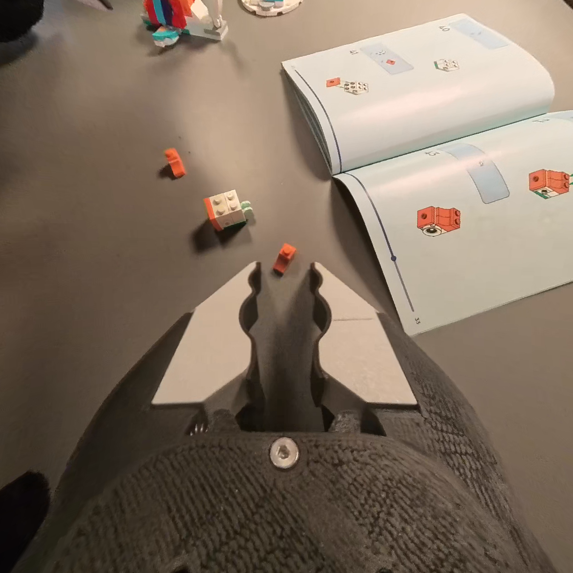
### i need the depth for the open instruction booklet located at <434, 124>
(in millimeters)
Roughly 173 mm

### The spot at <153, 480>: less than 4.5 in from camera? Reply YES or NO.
YES

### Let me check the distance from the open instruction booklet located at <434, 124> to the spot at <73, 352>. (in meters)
Roughly 0.285 m

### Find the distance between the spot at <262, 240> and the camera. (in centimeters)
Roughly 16.4 cm

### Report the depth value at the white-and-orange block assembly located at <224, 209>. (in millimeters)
Roughly 152 mm

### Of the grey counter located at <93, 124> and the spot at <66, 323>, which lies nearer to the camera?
The spot at <66, 323>

